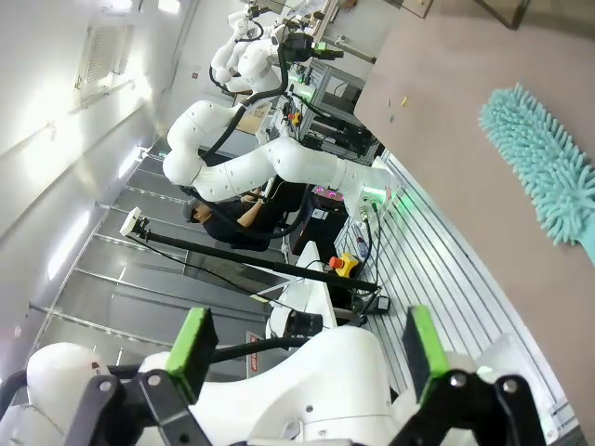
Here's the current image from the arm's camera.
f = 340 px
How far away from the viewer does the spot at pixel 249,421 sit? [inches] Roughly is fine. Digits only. 14
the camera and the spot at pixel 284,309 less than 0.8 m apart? No
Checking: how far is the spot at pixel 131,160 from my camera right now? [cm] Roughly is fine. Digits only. 485
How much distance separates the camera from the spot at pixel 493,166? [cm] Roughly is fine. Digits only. 50
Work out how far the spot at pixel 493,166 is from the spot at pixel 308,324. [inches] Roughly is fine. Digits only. 30
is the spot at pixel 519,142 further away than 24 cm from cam Yes
